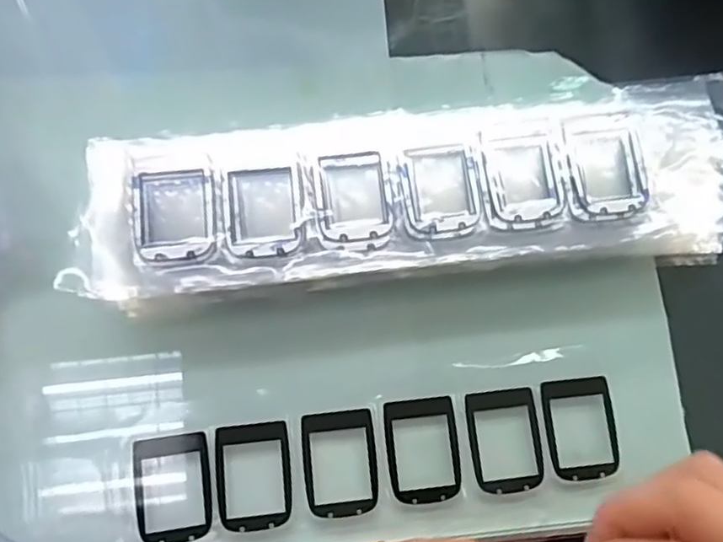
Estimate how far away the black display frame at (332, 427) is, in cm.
31.6
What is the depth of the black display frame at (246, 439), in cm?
31.4
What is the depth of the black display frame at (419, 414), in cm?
32.0
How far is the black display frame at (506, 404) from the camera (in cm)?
32.2
